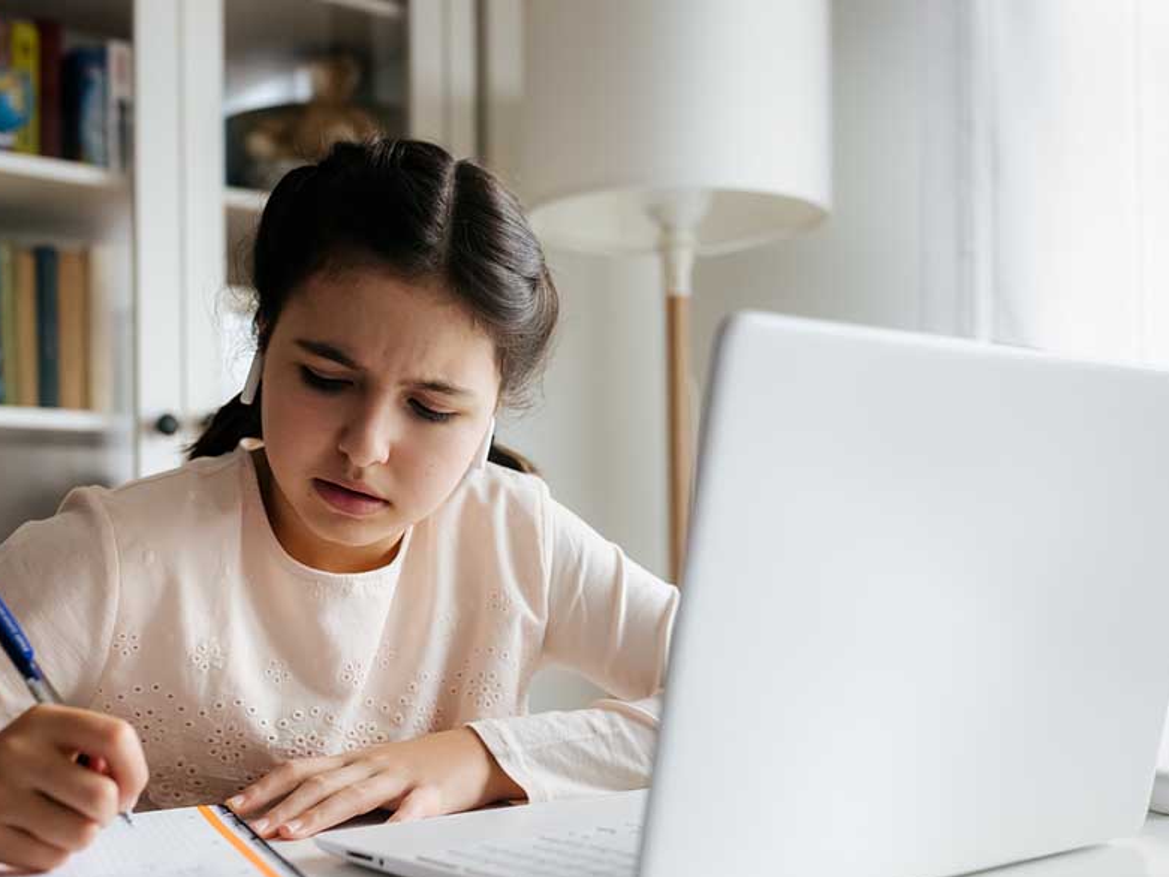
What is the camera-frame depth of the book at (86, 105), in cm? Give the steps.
Opposite edges: (86, 44), (86, 162)
True span across the view ~ 18.4 cm
Span in the image = 162 - 44 = 118 px
Focal length ~ 1480 px
Distance = focal length * true span / span in the image = 1480 * 18.4 / 118 = 230.8 cm
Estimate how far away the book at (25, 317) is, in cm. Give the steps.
Opposite edges: (23, 248), (26, 406)
True span across the view ~ 24.2 cm
Span in the image = sqrt((26 - 23)**2 + (406 - 248)**2) = 158 px
Distance = focal length * true span / span in the image = 1480 * 24.2 / 158 = 226.7 cm
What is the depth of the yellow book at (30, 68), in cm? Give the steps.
Opposite edges: (24, 19), (24, 152)
True span across the view ~ 20.6 cm
Span in the image = 152 - 19 = 133 px
Distance = focal length * true span / span in the image = 1480 * 20.6 / 133 = 229.2 cm
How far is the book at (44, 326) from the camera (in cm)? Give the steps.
Opposite edges: (46, 246), (45, 406)
True span across the view ~ 24.8 cm
Span in the image = sqrt((46 - 45)**2 + (406 - 246)**2) = 160 px
Distance = focal length * true span / span in the image = 1480 * 24.8 / 160 = 229.4 cm
